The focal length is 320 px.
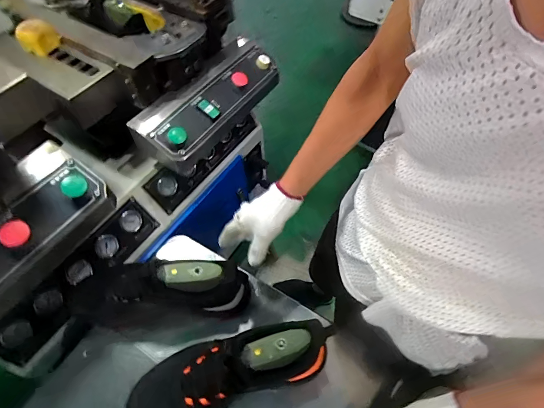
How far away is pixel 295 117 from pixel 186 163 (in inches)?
64.62

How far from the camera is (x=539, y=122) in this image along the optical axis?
18.5 centimetres

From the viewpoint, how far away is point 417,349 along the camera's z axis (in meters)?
0.458

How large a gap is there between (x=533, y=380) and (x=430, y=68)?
37.3cm

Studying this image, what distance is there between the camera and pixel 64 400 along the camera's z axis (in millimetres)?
571

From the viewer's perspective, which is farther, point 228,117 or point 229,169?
point 229,169

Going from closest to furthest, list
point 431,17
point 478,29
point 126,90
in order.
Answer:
point 478,29 < point 431,17 < point 126,90

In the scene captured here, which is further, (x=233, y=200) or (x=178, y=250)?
(x=233, y=200)

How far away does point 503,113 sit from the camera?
0.202 meters

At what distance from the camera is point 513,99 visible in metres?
0.193

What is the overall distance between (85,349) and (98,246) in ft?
0.754

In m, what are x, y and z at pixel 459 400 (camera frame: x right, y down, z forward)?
(0.235, 0.247, 0.406)

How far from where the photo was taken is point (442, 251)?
322mm

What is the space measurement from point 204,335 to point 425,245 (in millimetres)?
482

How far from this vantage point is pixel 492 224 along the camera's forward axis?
25.7cm

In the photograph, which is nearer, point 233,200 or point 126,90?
point 126,90

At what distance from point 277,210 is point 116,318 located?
0.402m

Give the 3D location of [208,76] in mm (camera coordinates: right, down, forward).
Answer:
(-159, -321, 813)

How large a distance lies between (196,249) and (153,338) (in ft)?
0.683

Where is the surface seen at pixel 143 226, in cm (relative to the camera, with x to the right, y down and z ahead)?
(-32.6, 5.8, 82.6)

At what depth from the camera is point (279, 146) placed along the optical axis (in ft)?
6.093

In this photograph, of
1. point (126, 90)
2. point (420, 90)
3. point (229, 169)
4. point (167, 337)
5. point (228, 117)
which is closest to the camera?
point (420, 90)

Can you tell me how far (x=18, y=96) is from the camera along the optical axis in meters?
0.565
